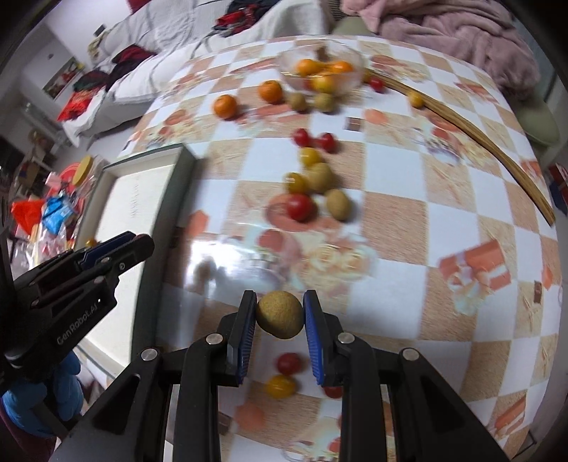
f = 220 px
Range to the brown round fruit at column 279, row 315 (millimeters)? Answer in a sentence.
The camera sees the brown round fruit at column 279, row 315 at a depth of 102 millimeters.
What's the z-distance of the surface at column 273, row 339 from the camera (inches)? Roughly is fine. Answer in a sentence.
Relative to the camera, the surface at column 273, row 339 sits at a depth of 7 inches.
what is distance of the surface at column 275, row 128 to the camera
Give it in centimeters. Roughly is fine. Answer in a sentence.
The surface at column 275, row 128 is at a depth of 25 centimeters.
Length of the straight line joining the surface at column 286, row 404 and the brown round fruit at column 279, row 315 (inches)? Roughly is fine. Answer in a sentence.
A string stretched from the surface at column 286, row 404 to the brown round fruit at column 279, row 315 would measure 5 inches.
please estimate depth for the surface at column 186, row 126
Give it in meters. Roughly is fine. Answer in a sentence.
The surface at column 186, row 126 lies at roughly 0.30 meters from the camera.
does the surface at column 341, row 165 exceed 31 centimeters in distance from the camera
No.
